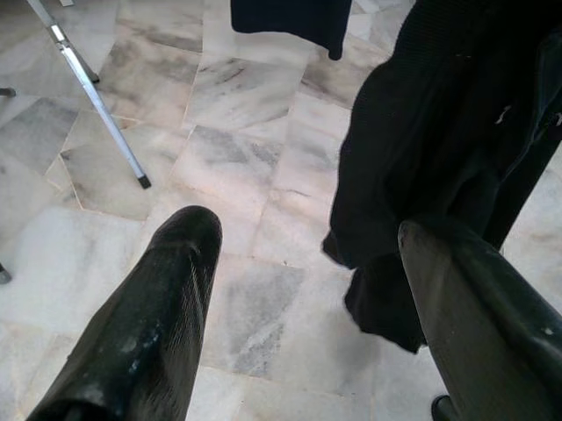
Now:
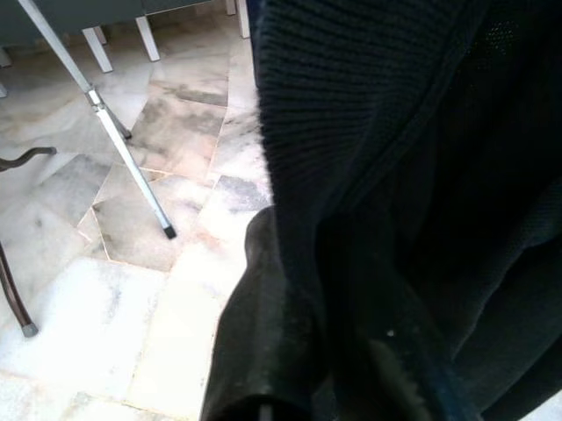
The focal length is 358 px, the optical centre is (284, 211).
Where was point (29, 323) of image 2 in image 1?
[1, 270]
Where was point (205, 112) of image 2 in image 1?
[179, 58]
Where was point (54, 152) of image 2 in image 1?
[13, 94]
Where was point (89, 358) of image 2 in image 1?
[66, 303]
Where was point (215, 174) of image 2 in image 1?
[190, 124]
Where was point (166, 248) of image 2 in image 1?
[141, 198]
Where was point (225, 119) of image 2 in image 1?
[199, 67]
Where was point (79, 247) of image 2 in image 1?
[49, 196]
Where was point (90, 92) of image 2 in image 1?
[53, 27]
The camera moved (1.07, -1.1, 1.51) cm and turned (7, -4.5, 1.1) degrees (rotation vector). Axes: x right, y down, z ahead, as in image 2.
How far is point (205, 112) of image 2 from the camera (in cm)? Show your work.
Same point in image 1: (179, 58)
Lens distortion: small
With the camera's turn undone = (179, 58) rotated by (-7, 4.5, -1.1) degrees = (210, 111)
Parallax in x = 210 - 205 = 5 px, too small to triangulate
Estimated depth ≈ 121.2 cm
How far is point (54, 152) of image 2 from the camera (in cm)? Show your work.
Same point in image 1: (13, 94)
Lens distortion: small
With the camera's turn undone = (13, 94) rotated by (-7, 4.5, -1.1) degrees = (60, 150)
Parallax in x = 60 - 54 = 6 px, too small to triangulate
Estimated depth ≈ 111.9 cm
